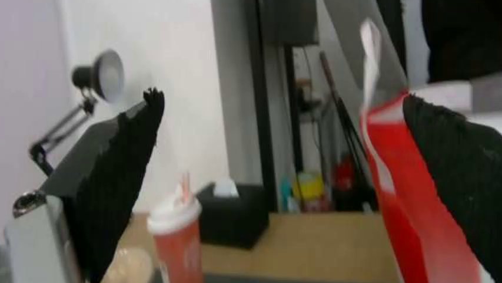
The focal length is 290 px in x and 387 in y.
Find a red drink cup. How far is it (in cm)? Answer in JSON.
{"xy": [178, 242], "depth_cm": 47.0}
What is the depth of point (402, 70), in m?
1.77
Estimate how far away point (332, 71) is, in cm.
325.0
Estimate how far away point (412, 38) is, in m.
2.74
